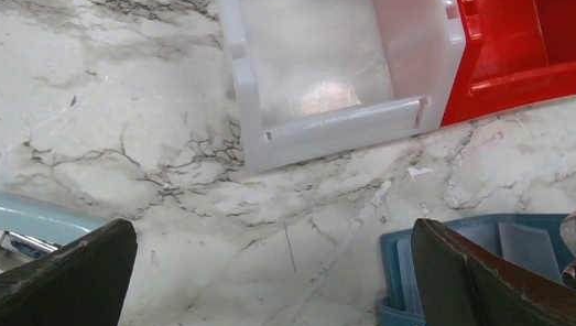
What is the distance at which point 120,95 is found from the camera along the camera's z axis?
28.7 cm

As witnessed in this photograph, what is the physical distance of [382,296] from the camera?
311 millimetres

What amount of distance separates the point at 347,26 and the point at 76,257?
0.808 ft

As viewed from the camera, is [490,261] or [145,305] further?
[145,305]

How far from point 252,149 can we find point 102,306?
0.471ft

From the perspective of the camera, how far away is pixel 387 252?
308mm

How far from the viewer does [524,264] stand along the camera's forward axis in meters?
0.30

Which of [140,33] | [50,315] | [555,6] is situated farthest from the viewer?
[555,6]

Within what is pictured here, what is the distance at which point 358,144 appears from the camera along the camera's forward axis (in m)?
0.28

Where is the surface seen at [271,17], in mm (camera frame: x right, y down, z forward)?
(-10, -92, 303)

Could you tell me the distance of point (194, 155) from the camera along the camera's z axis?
293 mm

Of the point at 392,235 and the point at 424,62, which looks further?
the point at 392,235

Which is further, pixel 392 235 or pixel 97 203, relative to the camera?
pixel 392 235

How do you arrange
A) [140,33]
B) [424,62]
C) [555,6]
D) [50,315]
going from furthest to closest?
[555,6], [140,33], [424,62], [50,315]

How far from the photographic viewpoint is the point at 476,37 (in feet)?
0.79

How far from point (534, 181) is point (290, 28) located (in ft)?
0.66

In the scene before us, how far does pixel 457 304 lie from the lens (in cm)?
10.9

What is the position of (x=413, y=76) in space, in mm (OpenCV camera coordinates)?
(75, -52, 284)

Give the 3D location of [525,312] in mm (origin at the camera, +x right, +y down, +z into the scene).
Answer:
(40, 25, 77)

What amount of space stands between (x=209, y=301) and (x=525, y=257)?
0.20m

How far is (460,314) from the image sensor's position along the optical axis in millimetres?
107

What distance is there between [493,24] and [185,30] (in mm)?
210

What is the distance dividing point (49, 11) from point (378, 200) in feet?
0.76
